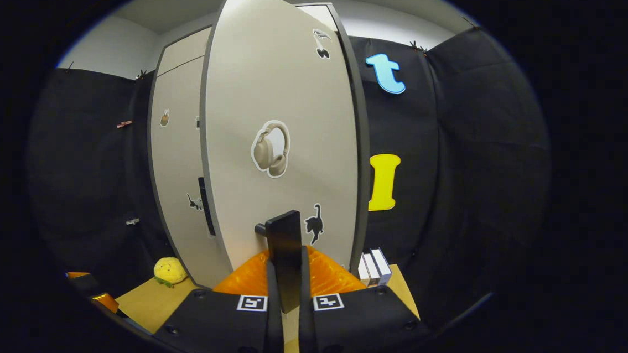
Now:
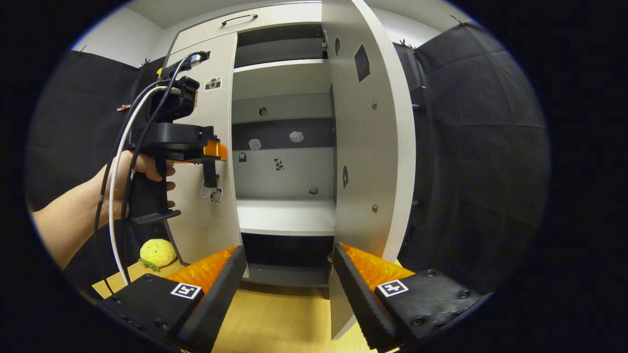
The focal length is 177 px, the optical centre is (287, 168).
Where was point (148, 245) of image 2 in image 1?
[161, 264]
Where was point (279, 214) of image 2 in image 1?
hidden
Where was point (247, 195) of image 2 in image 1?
hidden
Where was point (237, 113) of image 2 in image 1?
hidden
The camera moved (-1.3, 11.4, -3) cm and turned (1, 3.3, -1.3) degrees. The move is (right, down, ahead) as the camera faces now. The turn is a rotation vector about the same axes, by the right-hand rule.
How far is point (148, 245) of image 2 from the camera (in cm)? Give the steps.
Match in image 1: (161, 264)
Lens distortion: too large to triangulate
Depth by eye: about 53.8 cm
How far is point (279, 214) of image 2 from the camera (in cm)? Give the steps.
Match in image 1: hidden, so can't triangulate
Depth by eye: about 49.3 cm
